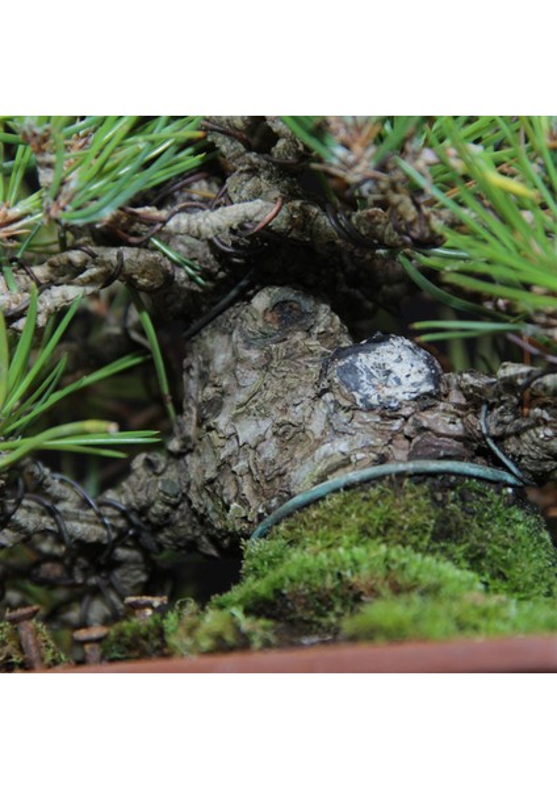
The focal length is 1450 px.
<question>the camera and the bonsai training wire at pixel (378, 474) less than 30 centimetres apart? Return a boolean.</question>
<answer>False</answer>
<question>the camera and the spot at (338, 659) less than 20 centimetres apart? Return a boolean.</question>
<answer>False</answer>
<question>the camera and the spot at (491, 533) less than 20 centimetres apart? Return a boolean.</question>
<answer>False</answer>
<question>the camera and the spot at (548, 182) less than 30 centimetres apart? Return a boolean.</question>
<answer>False</answer>
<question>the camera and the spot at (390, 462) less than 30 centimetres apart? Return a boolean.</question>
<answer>False</answer>
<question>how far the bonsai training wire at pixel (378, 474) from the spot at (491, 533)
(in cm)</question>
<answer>~3.6 centimetres</answer>
